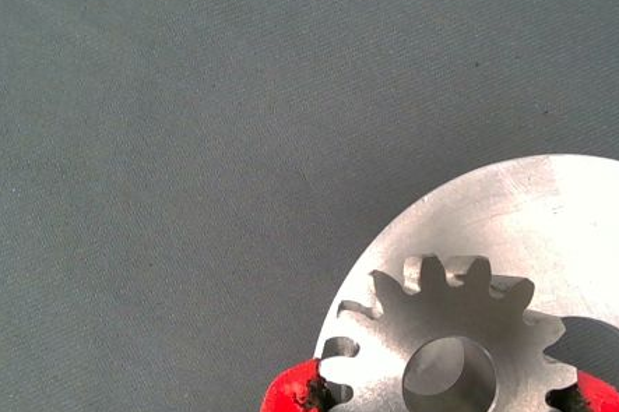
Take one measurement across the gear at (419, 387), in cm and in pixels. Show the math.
Physical size ≈ 3.5 cm
Edge pixels: (332, 408), (550, 358)
Size in pixels = sqrt((550 - 332)^2 + (408 - 358)^2) = 224 px
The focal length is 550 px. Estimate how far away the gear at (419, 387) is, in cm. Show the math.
Distance from the camera = focal length * physical size / size in pixels = 550 * 3.5 / 224 = 8.6 cm
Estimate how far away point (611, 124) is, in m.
0.15
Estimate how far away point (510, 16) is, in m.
0.15
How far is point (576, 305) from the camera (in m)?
0.13
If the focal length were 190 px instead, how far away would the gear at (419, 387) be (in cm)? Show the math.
Distance from the camera = focal length * physical size / size in pixels = 190 * 3.5 / 224 = 3.0 cm
